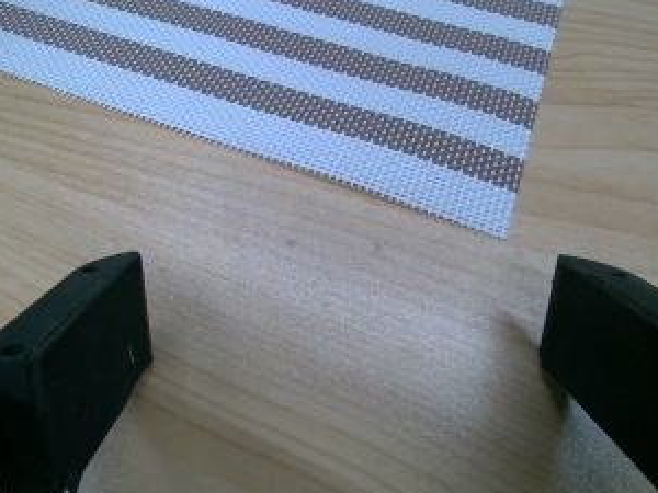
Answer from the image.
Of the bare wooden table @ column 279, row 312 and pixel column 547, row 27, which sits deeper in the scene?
pixel column 547, row 27
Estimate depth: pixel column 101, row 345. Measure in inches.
about 2.7 inches
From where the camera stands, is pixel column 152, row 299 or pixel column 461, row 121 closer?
pixel column 152, row 299
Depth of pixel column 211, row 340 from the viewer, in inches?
about 4.0 inches
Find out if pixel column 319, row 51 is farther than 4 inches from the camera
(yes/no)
yes
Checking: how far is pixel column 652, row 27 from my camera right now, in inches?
about 6.2 inches
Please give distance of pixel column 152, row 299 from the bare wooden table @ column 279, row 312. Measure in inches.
about 1.1 inches
